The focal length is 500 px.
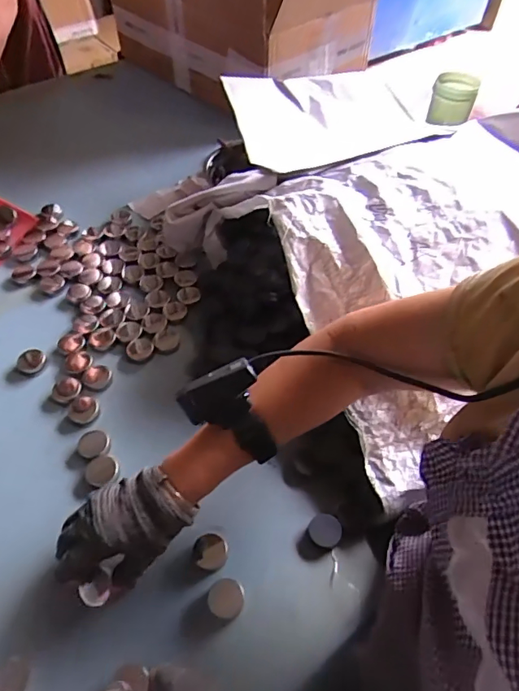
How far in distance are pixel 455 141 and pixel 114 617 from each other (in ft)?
2.530

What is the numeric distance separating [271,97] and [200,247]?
304mm

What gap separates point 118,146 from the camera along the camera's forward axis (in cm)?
122.1

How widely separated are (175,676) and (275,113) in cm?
85.7

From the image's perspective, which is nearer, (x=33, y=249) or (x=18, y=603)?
(x=18, y=603)

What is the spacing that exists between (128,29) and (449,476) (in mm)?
1196

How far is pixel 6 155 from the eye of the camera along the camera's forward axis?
118.4 centimetres

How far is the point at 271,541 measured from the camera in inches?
19.78

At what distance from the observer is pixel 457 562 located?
30.1 centimetres

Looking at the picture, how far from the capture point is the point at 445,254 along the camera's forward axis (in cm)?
58.4

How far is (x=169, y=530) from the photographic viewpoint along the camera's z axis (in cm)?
44.0

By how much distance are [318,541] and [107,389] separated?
0.990 feet

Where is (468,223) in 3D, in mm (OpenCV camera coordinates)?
(253, -148, 599)

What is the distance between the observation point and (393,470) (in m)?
0.508

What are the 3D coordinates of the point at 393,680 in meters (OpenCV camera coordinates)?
(0.115, 0.288, 0.426)

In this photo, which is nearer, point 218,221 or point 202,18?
point 218,221

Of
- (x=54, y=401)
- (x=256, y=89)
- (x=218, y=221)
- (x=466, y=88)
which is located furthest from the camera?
(x=466, y=88)

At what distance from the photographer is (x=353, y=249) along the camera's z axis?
561mm

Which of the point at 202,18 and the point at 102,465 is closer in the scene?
the point at 102,465

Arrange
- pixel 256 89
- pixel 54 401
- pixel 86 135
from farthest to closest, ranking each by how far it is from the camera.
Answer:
pixel 86 135
pixel 256 89
pixel 54 401

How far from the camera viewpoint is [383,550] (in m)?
0.492

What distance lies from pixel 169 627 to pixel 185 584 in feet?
0.127

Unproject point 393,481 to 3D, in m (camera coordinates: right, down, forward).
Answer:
(0.136, 0.138, 0.503)
